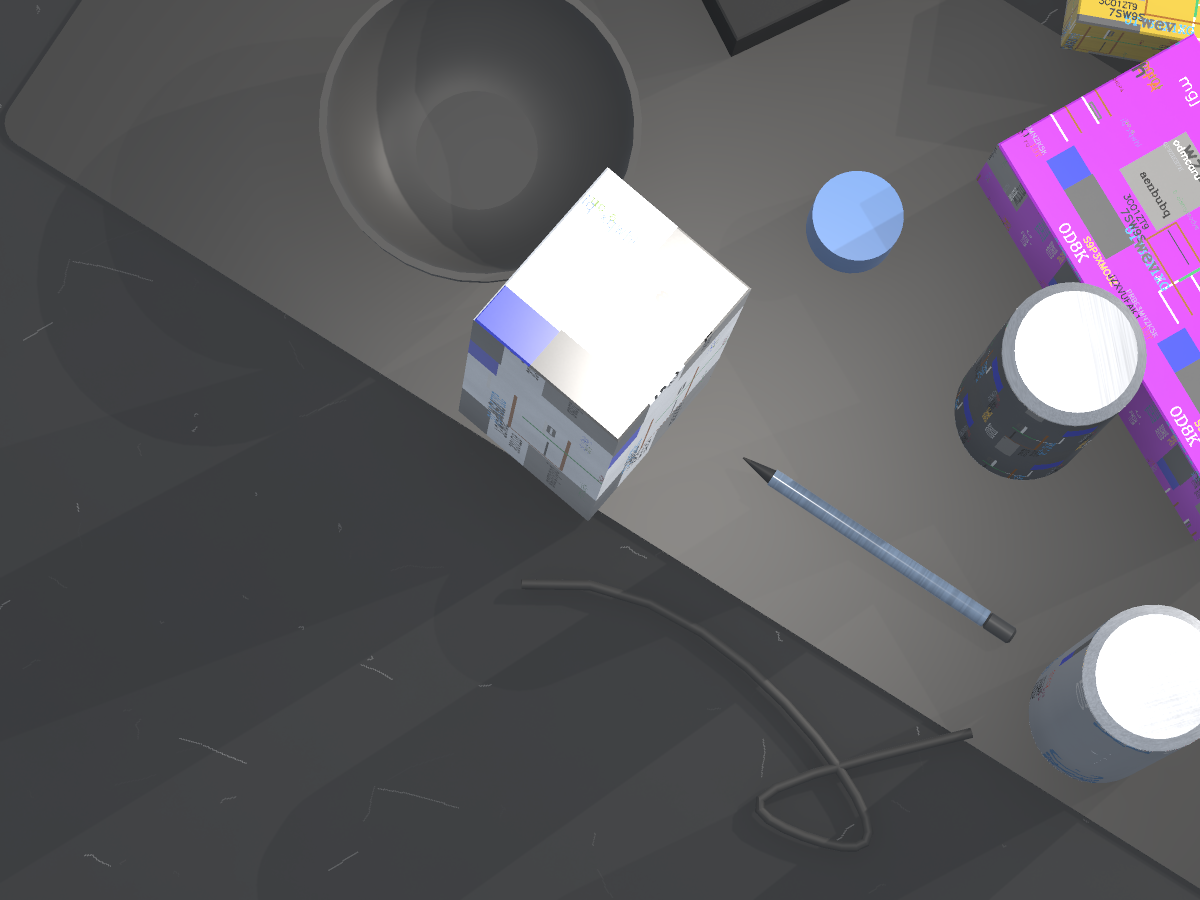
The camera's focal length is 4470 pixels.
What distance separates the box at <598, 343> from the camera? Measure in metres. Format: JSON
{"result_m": 1.55}
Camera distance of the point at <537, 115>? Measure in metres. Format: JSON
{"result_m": 1.75}
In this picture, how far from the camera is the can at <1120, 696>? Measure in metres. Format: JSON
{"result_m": 1.60}
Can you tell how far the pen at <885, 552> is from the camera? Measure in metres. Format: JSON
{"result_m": 1.73}
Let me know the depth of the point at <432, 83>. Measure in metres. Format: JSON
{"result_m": 1.75}
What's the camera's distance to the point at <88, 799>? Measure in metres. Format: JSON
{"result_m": 1.71}
